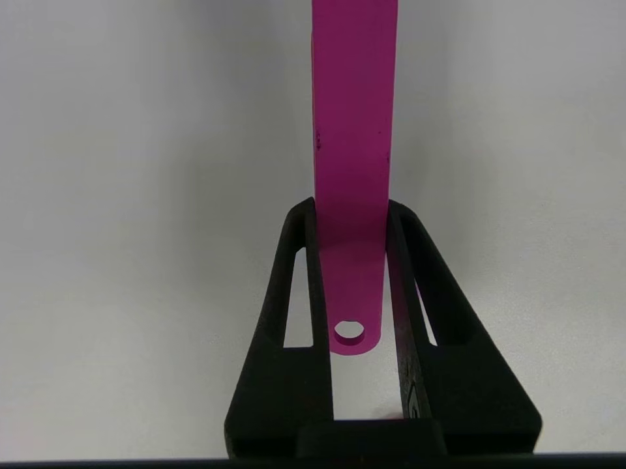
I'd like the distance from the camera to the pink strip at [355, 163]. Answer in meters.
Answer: about 0.107 meters
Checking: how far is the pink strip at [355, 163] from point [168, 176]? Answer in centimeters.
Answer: about 7.9 centimeters
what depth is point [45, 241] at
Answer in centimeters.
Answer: about 16.1 centimeters
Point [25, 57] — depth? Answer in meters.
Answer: about 0.150 meters
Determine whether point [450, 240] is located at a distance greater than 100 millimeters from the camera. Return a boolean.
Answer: true
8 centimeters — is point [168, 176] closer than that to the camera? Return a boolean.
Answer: false
